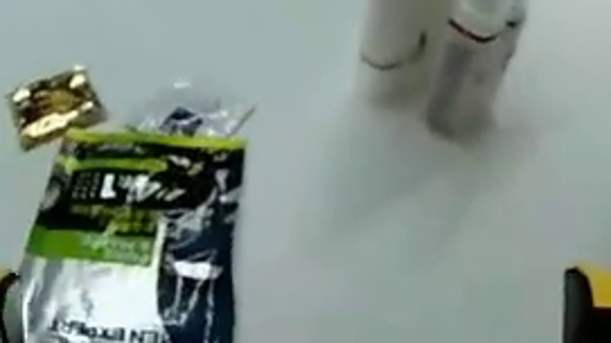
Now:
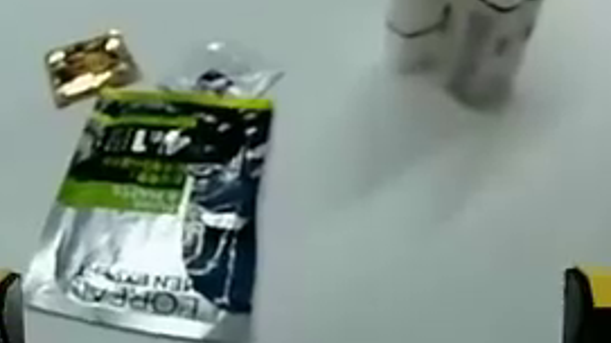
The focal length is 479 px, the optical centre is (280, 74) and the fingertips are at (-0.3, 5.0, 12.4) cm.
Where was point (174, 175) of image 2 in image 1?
[146, 222]
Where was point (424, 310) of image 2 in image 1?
out of view
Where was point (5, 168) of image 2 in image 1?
out of view
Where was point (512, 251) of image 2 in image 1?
[497, 286]
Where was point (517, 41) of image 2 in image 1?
[496, 69]
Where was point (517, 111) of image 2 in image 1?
[496, 139]
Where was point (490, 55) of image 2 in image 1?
[468, 85]
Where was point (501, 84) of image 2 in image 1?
[480, 114]
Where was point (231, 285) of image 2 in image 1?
[209, 337]
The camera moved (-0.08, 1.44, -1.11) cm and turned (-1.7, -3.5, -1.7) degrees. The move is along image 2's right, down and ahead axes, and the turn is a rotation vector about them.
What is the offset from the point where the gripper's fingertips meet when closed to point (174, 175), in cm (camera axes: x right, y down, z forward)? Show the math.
Match in image 1: (146, 222)
Lens distortion: too large to triangulate
Depth by eye ~ 26.0 cm
Right of the camera ~ -5.9 cm
Down from the camera ~ 5.7 cm
Offset = (right, down, depth) - fingertips = (-5.9, 5.7, 26.0) - (-0.3, 5.0, 12.4) = (-5.6, 0.7, 13.6) cm
Is that point where the fingertips would close? no
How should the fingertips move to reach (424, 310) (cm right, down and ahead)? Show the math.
Match in image 1: out of view, so can't triangulate
Depth by eye ~ 20.5 cm
Right of the camera ~ 7.0 cm
Down from the camera ~ 11.5 cm
Offset = (right, down, depth) - fingertips = (7.0, 11.5, 20.5) - (-0.3, 5.0, 12.4) = (7.3, 6.5, 8.1) cm
Is that point where the fingertips would close? no
